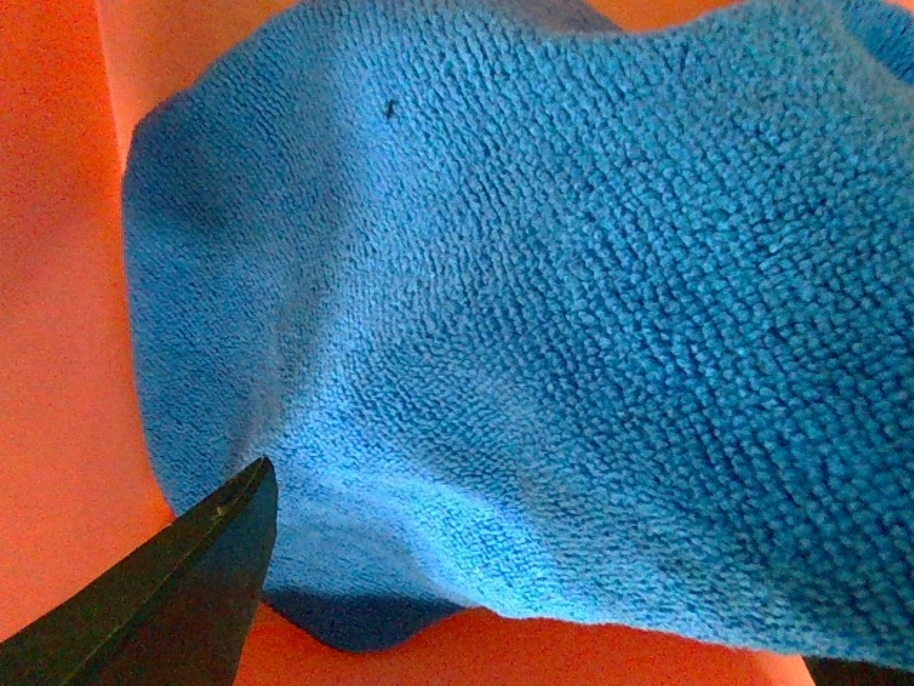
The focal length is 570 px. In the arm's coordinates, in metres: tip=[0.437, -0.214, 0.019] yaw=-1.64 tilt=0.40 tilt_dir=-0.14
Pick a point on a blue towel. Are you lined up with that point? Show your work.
Blue towel: pixel (571, 315)
Going straight down, the gripper lands at: (502, 477)
Offset right in the image ≈ 0.005 m
Offset up in the image ≈ 0.030 m
Image right, in the arm's axes = (cos(yaw), sin(yaw)) = (cos(-1.64), sin(-1.64)) = (-0.069, -0.998)
Image up, in the arm's axes = (-sin(yaw), cos(yaw)) = (0.998, -0.069)
Move = offset right × image right + offset up × image up = 0.005 × (-0.069, -0.998) + 0.030 × (0.998, -0.069) = (0.030, -0.007) m
New position = tip + move = (0.437, -0.214) + (0.030, -0.007) = (0.467, -0.221) m
Length of the move = √(0.030² + (-0.007)²) = 0.031 m
Lined up (within 0.02 m)? 0.031 ≥ 0.02, so no
